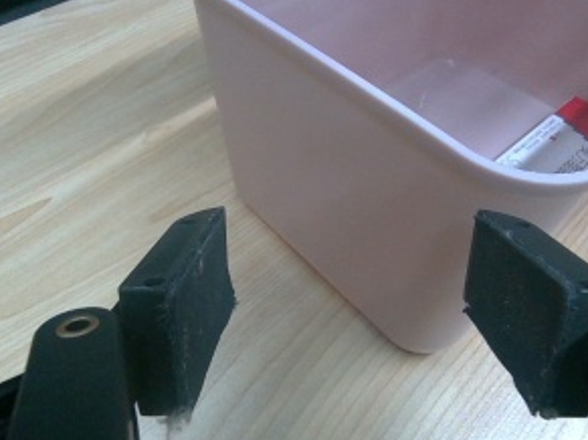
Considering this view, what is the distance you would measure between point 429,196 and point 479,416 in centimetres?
12.3

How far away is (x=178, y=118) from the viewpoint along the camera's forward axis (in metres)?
0.296

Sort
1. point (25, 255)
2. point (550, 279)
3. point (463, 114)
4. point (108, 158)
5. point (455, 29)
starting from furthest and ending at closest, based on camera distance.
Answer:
point (455, 29) > point (463, 114) > point (108, 158) > point (25, 255) > point (550, 279)

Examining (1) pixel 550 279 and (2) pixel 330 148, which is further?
(2) pixel 330 148

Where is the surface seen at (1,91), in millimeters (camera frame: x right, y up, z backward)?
(-204, 89, -313)

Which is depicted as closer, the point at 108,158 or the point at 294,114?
the point at 294,114

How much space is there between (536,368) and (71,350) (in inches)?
3.03

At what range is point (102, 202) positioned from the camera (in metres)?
0.254

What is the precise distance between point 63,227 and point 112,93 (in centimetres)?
11.3

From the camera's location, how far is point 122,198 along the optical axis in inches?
10.06

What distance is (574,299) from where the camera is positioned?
68mm

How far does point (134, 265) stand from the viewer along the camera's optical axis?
0.229 m

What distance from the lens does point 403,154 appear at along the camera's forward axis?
11.0cm

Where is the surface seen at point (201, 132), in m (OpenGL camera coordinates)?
(-0.060, 0.057, -0.287)

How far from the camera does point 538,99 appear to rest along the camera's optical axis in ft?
0.991

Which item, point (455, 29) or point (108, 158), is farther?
point (455, 29)

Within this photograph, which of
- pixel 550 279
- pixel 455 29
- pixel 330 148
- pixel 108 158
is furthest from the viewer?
pixel 455 29

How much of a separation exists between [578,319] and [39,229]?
25.5 cm

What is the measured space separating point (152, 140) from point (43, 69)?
11.9 centimetres

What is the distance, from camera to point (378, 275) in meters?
0.178

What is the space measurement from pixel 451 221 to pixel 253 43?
0.092 metres

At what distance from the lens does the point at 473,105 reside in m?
0.301

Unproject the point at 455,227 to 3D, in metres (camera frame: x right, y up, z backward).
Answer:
(0.042, -0.002, -0.112)
